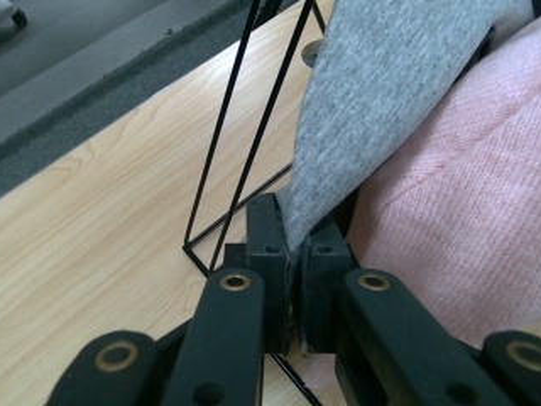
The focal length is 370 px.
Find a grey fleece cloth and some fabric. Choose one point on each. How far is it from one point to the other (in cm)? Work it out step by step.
Grey fleece cloth: pixel (401, 46), depth ~ 8.4 cm
Fabric: pixel (477, 220), depth ~ 9.3 cm
Offset in the image plane ~ 4.7 cm
Depth offset = 9.3 - 8.4 = 0.9 cm
Straight-line distance = sqrt(offset in the image plane**2 + depth offset**2) = sqrt(4.7**2 + 0.9**2) = 4.8 cm
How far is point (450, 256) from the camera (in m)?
0.10
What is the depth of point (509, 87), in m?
0.10
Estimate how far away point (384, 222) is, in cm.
10.7
